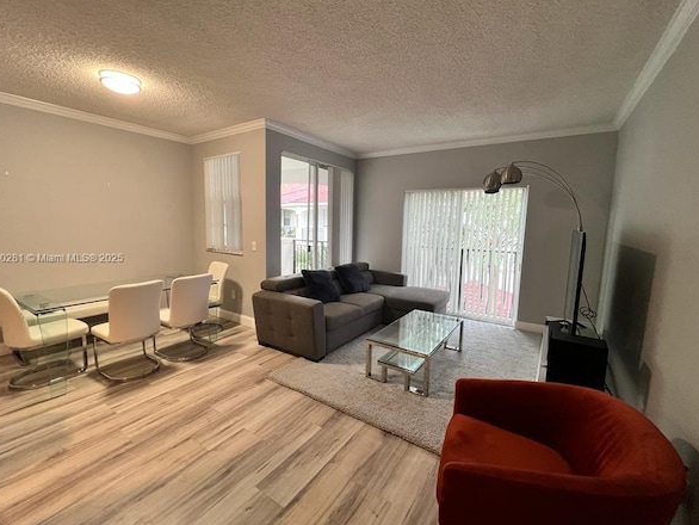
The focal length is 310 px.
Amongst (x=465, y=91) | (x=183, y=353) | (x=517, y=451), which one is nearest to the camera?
(x=517, y=451)

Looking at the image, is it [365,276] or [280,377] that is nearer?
[280,377]

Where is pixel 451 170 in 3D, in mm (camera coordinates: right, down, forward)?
(1543, -1398, 4647)

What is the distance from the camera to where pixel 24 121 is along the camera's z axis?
3145 mm

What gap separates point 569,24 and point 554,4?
262 millimetres

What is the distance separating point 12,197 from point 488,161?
5592 millimetres

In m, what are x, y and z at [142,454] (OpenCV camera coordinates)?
(-1.26, 1.17, 1.90)

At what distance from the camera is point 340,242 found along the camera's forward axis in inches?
215

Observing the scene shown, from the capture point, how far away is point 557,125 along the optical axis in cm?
372

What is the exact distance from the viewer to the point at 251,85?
2736mm

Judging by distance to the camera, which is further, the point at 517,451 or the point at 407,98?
the point at 407,98

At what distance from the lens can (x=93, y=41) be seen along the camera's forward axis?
6.82 ft

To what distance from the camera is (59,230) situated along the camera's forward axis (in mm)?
3476

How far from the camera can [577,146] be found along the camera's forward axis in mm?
3796

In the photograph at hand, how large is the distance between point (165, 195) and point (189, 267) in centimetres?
113

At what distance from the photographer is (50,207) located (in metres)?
3.40

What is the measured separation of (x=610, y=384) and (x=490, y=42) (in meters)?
2.87

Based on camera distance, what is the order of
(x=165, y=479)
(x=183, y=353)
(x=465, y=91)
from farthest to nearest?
(x=183, y=353) > (x=465, y=91) > (x=165, y=479)

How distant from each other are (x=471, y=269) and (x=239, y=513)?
409 centimetres

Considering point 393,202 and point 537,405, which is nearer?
point 537,405

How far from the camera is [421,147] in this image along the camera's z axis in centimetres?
483

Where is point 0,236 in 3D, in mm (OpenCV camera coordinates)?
(-3506, -259, 3105)

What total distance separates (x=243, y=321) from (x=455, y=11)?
13.0 feet
